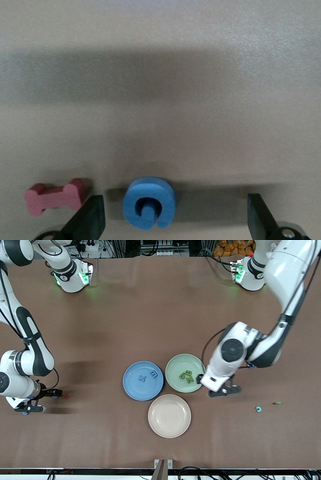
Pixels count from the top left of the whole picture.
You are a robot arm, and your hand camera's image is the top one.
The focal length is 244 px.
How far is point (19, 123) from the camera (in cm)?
14.1
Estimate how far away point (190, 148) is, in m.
0.145
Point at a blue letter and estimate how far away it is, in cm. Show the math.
Pixel: (149, 202)
Endpoints: (122, 204), (175, 204)
Apparent span = 175 - 122 = 53 px
Actual span ≈ 3.1 cm
Depth = focal length * actual span / apparent span = 244 * 3.1 / 53 = 14.3 cm
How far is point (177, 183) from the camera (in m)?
0.149
